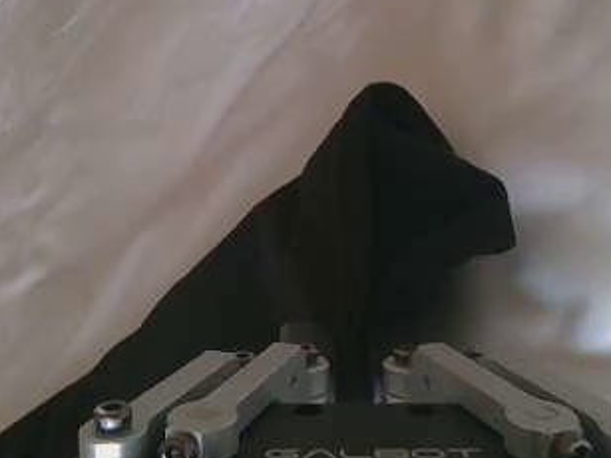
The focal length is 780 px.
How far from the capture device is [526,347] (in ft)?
0.693

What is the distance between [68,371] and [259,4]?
242 mm

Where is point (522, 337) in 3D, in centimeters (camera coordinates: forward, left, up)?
(21.3, -5.8, -2.9)

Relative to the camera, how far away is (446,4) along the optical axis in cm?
30.2

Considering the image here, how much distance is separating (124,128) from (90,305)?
0.137 m

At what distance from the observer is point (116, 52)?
2.021 feet

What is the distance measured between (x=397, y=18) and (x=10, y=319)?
327 mm

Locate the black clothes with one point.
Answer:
[387, 196]

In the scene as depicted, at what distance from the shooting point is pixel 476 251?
0.745 ft

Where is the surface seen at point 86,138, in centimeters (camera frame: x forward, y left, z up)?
(57.7, 16.3, 6.8)

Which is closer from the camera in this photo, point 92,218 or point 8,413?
point 8,413

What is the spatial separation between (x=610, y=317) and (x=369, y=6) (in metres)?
0.230

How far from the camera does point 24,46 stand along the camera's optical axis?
880 millimetres

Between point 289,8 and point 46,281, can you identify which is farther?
point 46,281

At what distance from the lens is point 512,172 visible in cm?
23.7

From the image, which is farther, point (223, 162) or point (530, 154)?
point (223, 162)

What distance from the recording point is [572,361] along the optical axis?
0.655 feet

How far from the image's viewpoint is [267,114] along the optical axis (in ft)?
1.343
